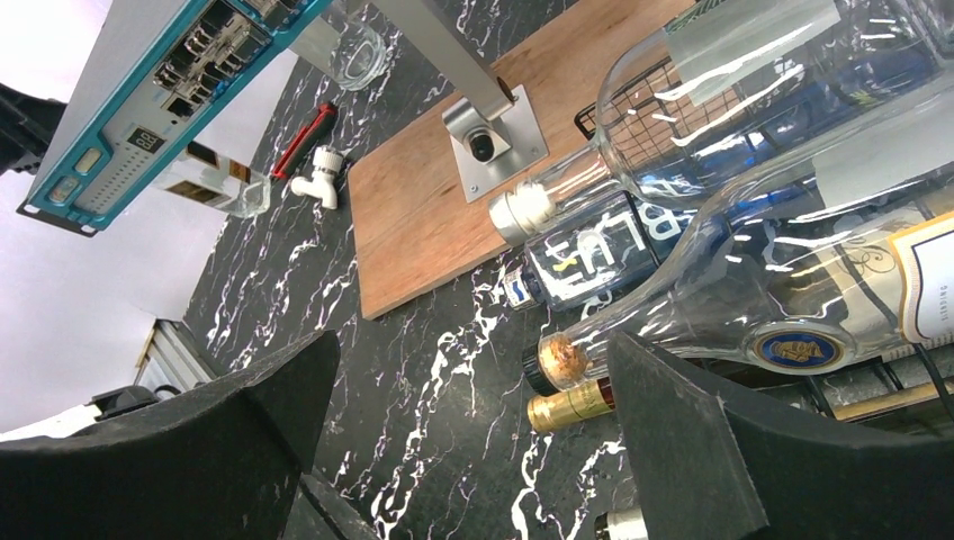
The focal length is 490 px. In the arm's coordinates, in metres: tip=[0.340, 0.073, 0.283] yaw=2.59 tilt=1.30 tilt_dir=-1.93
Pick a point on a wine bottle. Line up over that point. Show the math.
Wine bottle: at (803, 280)
Where the gripper would land: (679, 408)
Error right in the image ≈ 0.089 m
Error up in the image ≈ 0.024 m
Image right, in the arm's axes = (cos(yaw), sin(yaw)) = (cos(2.59), sin(2.59)) = (-0.852, 0.524)
Image up, in the arm's axes = (-sin(yaw), cos(yaw)) = (-0.524, -0.852)
Move = error right × image right + error up × image up = 0.089 × (-0.852, 0.524) + 0.024 × (-0.524, -0.852) = (-0.088, 0.026) m
New position = tip + move = (0.340, 0.073) + (-0.088, 0.026) = (0.252, 0.099) m
Length of the move = √((-0.088)² + 0.026²) = 0.092 m
Already lined up (within 0.02 m)? 0.092 ≥ 0.02, so no
